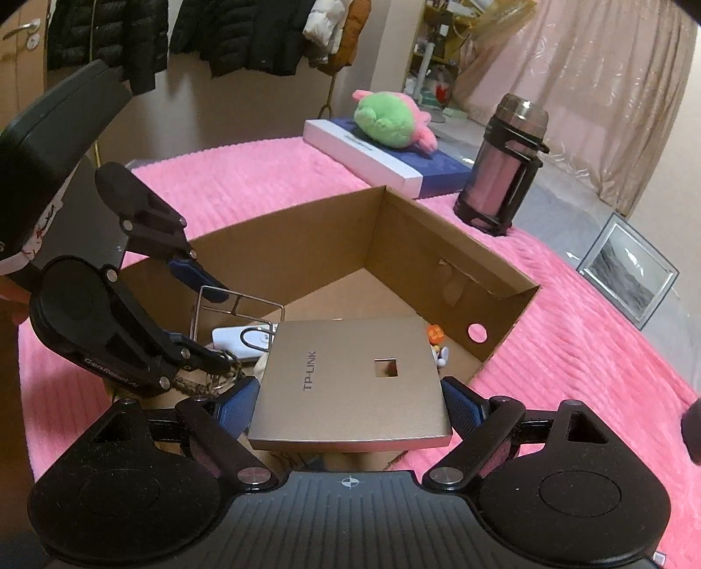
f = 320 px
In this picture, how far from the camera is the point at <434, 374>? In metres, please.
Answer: 0.133 m
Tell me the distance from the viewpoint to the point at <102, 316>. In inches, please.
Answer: 4.8 in
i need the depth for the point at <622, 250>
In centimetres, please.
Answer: 52.9 cm
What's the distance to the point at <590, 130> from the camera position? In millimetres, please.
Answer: 1314 mm
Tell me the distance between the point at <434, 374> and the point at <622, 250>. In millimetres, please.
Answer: 703 mm
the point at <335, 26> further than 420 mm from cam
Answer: Yes
